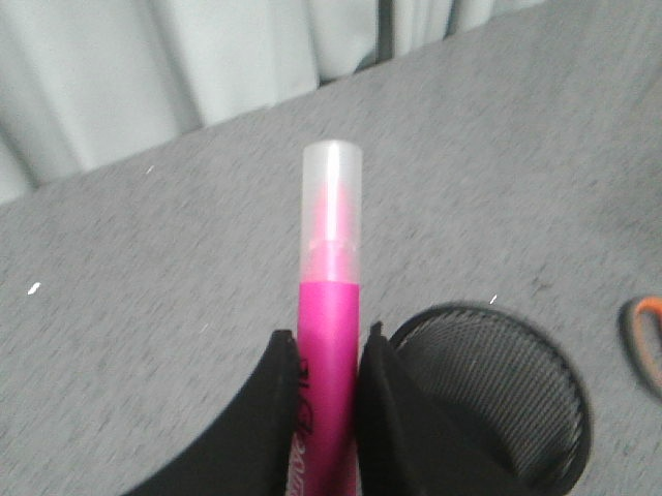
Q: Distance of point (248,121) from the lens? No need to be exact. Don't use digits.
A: Four hundred ninety-three millimetres
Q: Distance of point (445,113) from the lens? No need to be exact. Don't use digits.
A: Five hundred eight millimetres
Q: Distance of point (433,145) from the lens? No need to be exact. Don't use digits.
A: Four hundred seventy-five millimetres
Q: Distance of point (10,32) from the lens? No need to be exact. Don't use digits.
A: Three hundred fifty-four millimetres
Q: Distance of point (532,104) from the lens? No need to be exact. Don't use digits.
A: Five hundred seventeen millimetres
